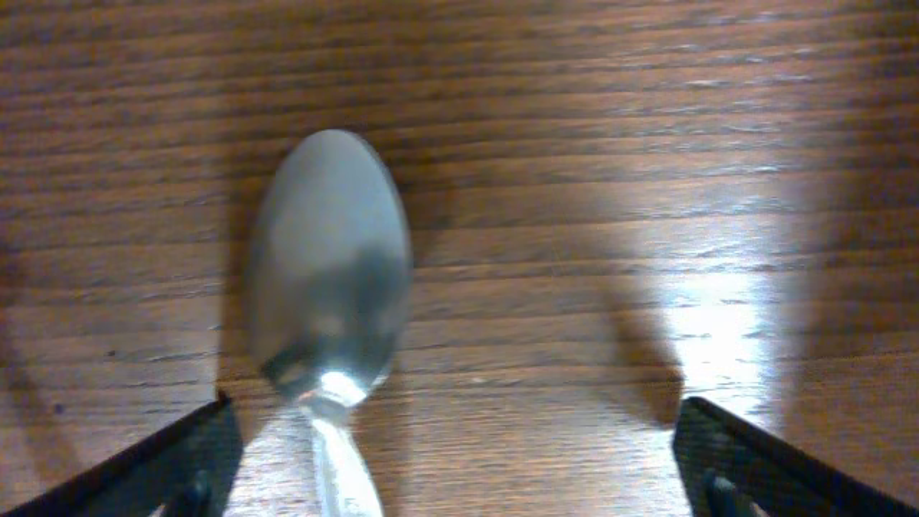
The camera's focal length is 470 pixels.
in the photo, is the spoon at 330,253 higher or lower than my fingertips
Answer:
higher
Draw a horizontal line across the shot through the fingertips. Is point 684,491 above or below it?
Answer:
below
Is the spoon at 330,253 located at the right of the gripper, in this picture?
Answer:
no
